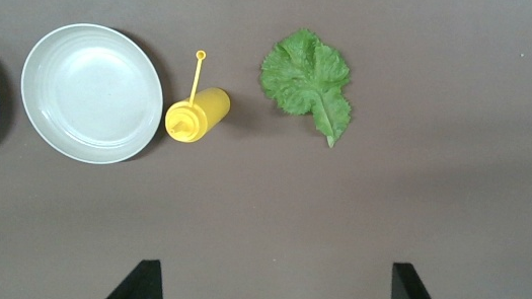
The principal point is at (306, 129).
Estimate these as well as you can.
Q: What are the components, in centimetres, of the vector that starts at the fingertips and ends at the lettuce leaf? Use camera axes x right, y down, z forward.
A: (0.9, -14.0, 39.0)
Q: If the gripper had to move its fingertip point to the yellow plastic squeeze bottle, what x, y, z displacement in centimetres along the camera axes (x right, y down, z forward) would that be?
A: (-11.3, -7.3, 26.3)
